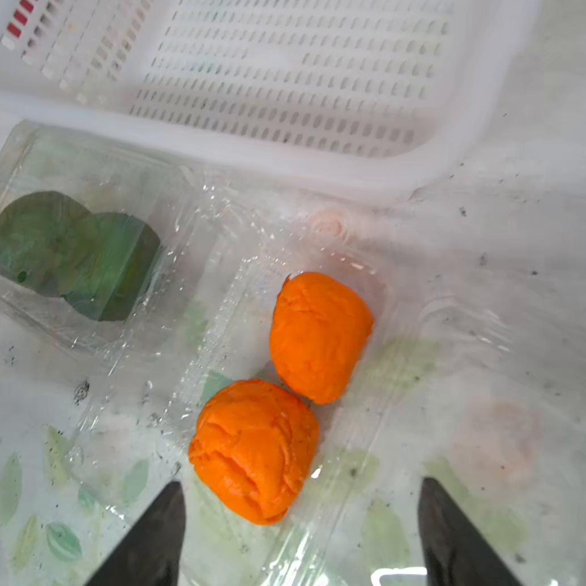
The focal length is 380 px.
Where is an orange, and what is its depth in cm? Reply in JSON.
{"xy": [257, 428], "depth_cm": 19.0}
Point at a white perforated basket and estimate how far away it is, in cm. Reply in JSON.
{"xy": [303, 53], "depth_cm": 30.1}
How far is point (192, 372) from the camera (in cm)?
26.5
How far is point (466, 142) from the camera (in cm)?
13.9
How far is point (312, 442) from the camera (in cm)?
20.6
